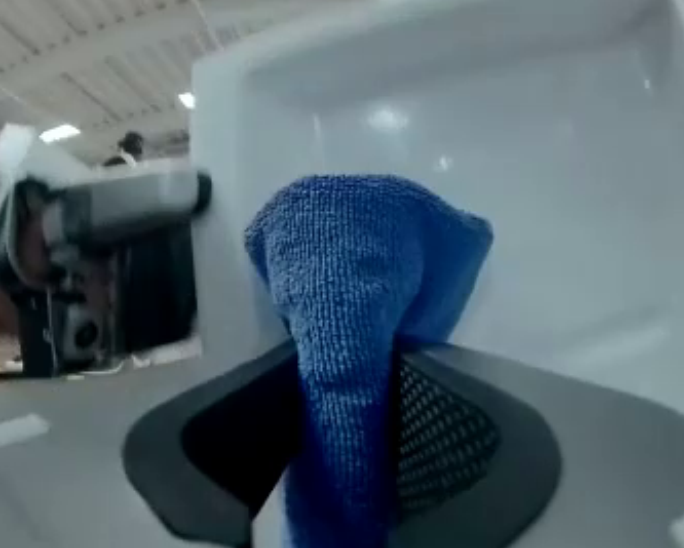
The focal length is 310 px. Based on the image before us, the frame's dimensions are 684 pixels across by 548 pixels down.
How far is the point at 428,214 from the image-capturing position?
3.98 inches

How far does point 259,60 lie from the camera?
129 mm

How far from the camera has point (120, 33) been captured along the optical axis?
1.974m

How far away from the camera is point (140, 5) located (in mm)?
1806

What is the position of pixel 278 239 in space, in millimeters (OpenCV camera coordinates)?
(-21, -11, 100)

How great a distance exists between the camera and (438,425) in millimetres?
82

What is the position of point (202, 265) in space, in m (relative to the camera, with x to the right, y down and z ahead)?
(-0.063, -0.002, 0.138)

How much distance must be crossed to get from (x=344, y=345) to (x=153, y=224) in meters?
0.095

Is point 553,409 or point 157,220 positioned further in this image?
point 157,220

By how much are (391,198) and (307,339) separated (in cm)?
5.0

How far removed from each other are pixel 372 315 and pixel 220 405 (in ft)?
0.154

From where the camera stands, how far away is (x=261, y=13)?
2.077 m

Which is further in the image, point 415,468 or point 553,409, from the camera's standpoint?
point 415,468

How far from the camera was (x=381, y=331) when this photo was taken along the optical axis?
0.312 feet

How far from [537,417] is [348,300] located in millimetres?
56

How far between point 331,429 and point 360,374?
0.064 ft

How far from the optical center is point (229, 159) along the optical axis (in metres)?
0.134

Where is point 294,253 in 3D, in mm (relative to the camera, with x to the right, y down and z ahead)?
(-15, -6, 98)

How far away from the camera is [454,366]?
8.6cm

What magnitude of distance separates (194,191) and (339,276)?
0.275ft
